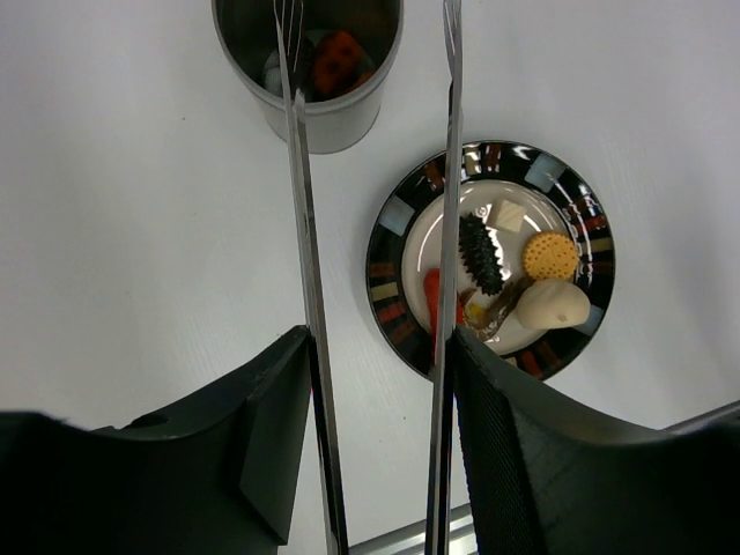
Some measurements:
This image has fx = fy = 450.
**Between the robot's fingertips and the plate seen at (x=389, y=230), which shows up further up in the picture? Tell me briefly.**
In the picture, the plate seen at (x=389, y=230) appears further up.

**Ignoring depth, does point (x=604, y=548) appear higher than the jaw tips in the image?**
No.

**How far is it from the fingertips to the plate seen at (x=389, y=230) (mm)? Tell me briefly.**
It measures 247 millimetres.

